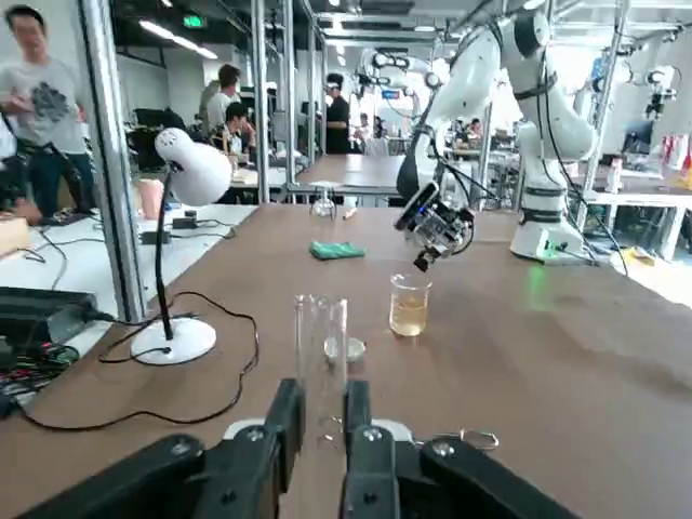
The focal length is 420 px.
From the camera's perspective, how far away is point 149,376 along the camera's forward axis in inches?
25.21

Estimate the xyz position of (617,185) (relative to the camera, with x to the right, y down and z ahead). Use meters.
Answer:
(1.713, -0.508, 2.639)

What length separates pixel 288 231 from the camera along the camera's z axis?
149.5 centimetres

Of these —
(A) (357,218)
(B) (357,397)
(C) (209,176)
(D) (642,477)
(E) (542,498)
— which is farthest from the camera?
(A) (357,218)

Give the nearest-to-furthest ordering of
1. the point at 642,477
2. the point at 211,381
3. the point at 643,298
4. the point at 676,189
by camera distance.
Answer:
1. the point at 642,477
2. the point at 211,381
3. the point at 643,298
4. the point at 676,189

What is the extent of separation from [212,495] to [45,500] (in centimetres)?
49.6

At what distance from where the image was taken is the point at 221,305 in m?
0.898

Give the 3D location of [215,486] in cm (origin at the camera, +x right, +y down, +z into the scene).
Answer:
(-2.6, 4.3, 8.2)

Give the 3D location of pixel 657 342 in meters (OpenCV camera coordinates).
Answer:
(0.585, 0.145, 0.784)

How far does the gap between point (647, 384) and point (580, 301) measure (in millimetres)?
332

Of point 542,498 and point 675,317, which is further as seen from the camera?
point 675,317

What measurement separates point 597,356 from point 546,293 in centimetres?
29.0

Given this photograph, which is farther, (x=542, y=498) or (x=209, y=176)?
(x=209, y=176)

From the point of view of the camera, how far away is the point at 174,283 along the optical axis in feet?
3.297

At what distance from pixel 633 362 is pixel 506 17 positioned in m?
0.806

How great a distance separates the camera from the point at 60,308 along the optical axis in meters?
0.744

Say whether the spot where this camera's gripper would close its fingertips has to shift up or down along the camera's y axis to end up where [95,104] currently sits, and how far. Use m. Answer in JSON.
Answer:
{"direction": "up", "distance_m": 0.310}

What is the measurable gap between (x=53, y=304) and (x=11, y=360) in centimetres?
14.0

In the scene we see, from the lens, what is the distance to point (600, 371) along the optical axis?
2.244ft

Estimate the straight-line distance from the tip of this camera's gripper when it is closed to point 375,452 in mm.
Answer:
57

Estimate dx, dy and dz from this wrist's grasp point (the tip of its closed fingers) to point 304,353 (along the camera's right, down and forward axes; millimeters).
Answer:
(-6, -22, -17)

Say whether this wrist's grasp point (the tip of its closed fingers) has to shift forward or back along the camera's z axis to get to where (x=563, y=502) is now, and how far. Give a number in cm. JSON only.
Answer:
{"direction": "forward", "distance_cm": 28.6}

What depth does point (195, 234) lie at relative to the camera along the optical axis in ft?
4.839

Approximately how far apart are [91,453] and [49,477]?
4.3 centimetres

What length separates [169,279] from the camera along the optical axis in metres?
1.042

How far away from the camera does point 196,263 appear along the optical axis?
1148 millimetres

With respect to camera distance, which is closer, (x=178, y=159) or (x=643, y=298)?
(x=178, y=159)
